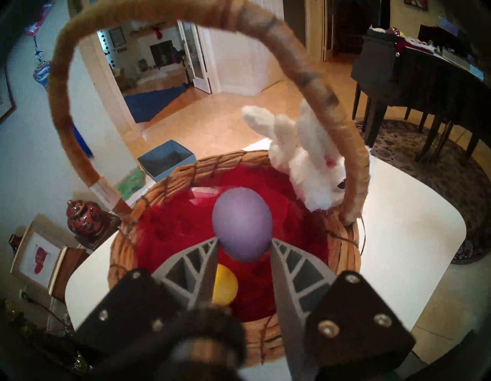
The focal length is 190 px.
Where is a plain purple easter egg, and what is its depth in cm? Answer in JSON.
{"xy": [242, 224], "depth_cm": 11.7}
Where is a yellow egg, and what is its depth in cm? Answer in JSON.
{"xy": [224, 288], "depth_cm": 13.0}
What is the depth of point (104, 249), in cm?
31.3
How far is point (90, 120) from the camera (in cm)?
98.7
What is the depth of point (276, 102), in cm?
261.0
